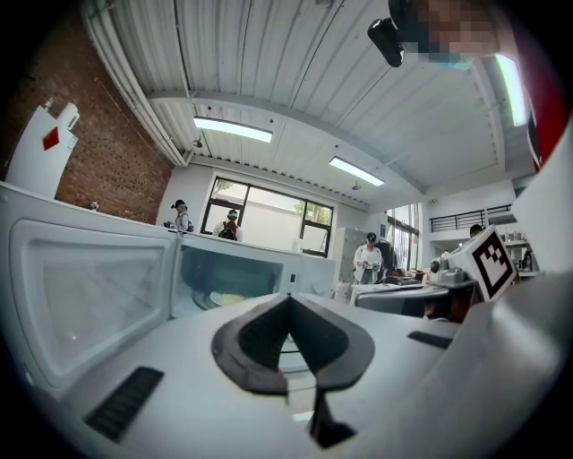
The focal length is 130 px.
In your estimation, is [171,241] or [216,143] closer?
[171,241]

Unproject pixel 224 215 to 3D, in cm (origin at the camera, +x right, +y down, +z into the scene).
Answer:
(-149.6, -26.8, 299.7)

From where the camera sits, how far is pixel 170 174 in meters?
2.422

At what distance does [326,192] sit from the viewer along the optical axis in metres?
3.548

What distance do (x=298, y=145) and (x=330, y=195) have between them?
1828 mm

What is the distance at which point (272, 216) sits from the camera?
11.119ft

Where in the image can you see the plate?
[227,298]

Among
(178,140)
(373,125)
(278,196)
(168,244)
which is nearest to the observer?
(168,244)

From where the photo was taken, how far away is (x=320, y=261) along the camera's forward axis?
335 millimetres

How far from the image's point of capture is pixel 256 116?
1.632m

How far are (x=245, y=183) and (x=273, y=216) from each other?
1112 mm

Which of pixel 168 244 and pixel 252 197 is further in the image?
pixel 252 197

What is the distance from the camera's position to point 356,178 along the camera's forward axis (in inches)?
110.50

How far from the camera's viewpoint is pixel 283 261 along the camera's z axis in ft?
1.107

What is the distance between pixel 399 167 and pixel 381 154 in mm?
588

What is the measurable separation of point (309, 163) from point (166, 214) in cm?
329.2

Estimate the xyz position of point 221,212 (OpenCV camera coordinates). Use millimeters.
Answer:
(-1561, -353, 2981)

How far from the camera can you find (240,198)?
3.174 metres
